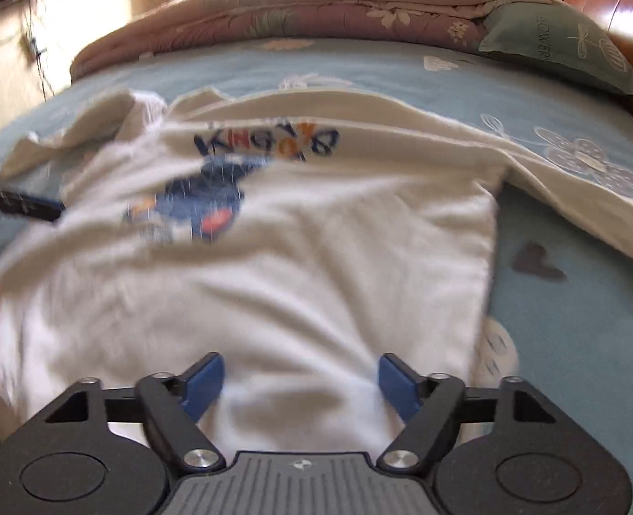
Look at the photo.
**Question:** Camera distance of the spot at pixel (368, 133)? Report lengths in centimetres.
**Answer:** 26.9cm

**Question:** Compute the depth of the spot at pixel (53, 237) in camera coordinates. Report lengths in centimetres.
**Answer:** 23.8cm

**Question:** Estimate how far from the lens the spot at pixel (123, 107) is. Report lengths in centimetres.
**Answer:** 39.0cm

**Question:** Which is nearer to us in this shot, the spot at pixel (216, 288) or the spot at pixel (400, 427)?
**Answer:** The spot at pixel (400, 427)

